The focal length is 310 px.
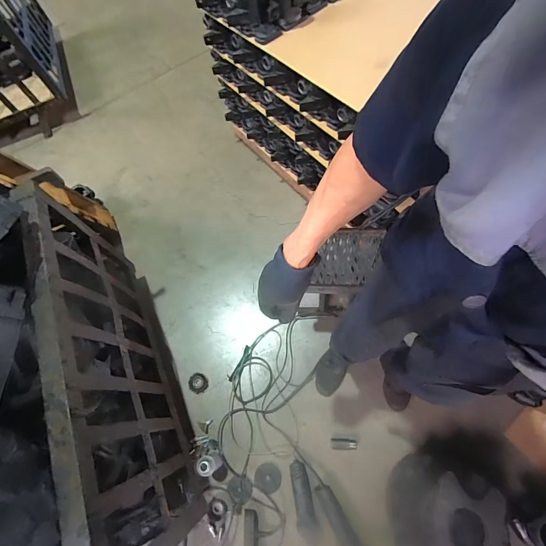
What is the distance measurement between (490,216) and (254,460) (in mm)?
1199

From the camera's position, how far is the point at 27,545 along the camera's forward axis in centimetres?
51.0

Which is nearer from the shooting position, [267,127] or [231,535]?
[231,535]

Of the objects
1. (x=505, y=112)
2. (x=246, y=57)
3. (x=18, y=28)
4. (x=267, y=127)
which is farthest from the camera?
(x=18, y=28)

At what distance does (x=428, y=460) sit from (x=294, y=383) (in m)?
0.502

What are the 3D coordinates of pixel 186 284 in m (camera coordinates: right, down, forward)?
(-0.398, 0.054, 1.438)

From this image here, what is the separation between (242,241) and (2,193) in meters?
0.896

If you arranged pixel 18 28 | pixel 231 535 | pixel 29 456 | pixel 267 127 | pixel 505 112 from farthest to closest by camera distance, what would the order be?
1. pixel 18 28
2. pixel 267 127
3. pixel 231 535
4. pixel 29 456
5. pixel 505 112

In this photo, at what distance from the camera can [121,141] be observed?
193.2 cm

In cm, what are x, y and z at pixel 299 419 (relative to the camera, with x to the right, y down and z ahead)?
(10.2, 55.5, 118.4)

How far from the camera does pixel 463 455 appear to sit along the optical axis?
3.493 feet

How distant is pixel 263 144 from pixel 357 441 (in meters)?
1.349

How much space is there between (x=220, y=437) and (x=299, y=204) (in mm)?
1077

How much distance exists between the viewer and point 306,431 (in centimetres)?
116.6

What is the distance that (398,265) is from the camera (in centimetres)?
53.1

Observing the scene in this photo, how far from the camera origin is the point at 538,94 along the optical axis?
148mm

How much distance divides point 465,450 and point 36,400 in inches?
50.65

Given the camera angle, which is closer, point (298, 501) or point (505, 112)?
point (505, 112)

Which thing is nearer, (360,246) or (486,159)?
(486,159)

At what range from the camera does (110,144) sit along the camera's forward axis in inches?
75.69

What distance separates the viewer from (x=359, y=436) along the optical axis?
1.144m

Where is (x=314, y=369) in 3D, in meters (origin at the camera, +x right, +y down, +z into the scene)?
(0.165, 0.379, 1.234)

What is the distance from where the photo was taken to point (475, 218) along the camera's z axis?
191mm
